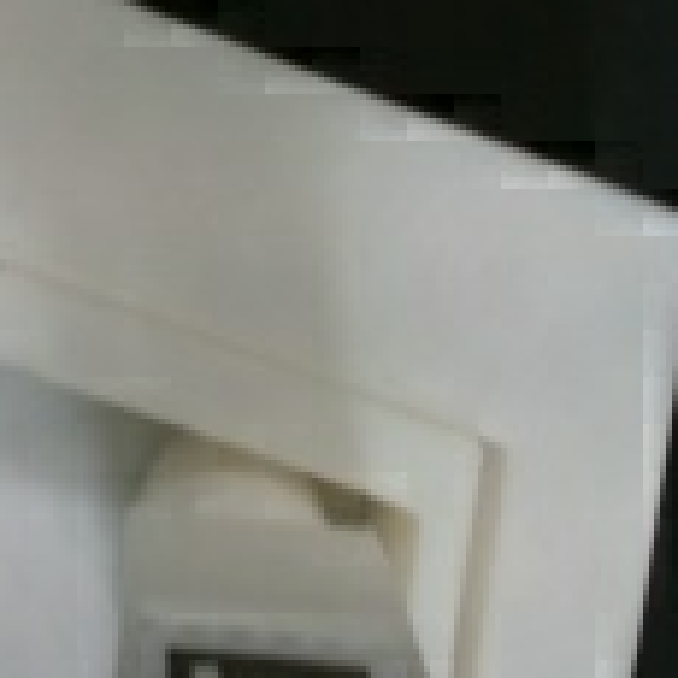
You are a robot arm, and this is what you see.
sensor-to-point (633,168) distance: 0.147 metres.
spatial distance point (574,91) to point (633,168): 0.011 metres.
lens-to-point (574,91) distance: 0.144 metres.
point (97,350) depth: 0.108 metres.
